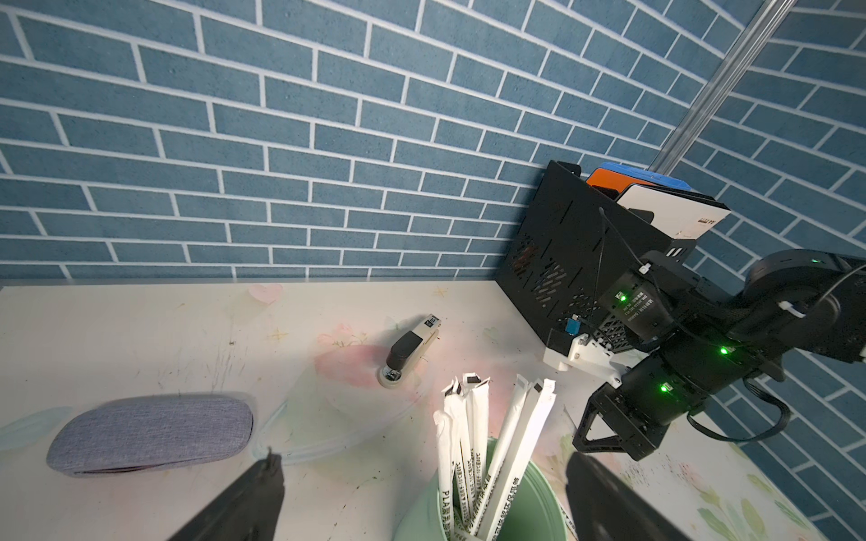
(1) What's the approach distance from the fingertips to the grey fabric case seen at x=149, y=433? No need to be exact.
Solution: Roughly 15 centimetres ahead of the tips.
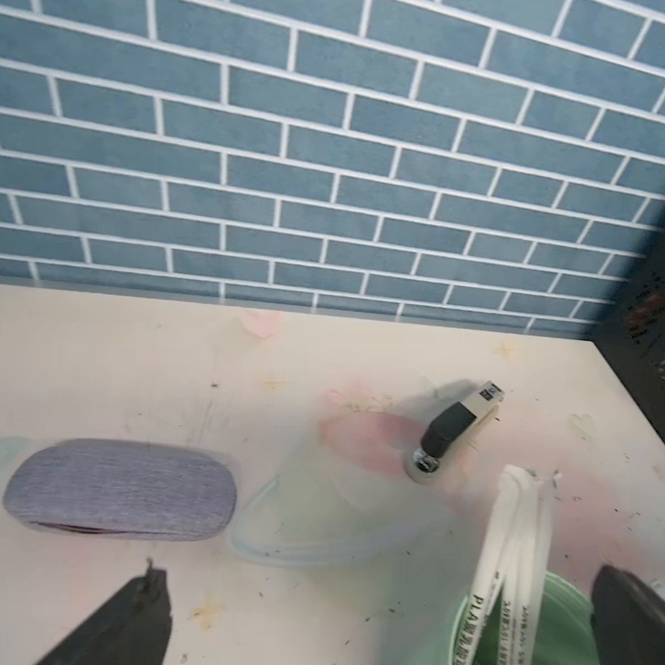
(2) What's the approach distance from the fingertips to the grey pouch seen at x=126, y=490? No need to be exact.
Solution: Roughly 19 centimetres ahead of the tips.
